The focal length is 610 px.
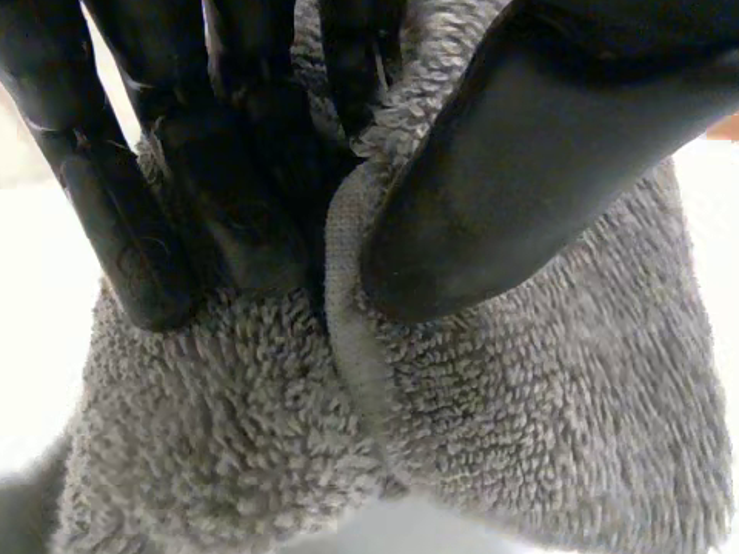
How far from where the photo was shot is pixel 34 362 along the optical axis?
303 millimetres

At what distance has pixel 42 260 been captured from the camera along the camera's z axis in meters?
0.435

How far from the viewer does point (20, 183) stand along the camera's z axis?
2.029 ft

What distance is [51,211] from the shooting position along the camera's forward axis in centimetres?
54.4

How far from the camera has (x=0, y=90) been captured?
1.914 feet

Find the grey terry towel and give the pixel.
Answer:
(555, 405)

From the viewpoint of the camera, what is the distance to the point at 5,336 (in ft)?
1.086

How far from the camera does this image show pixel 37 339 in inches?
12.79
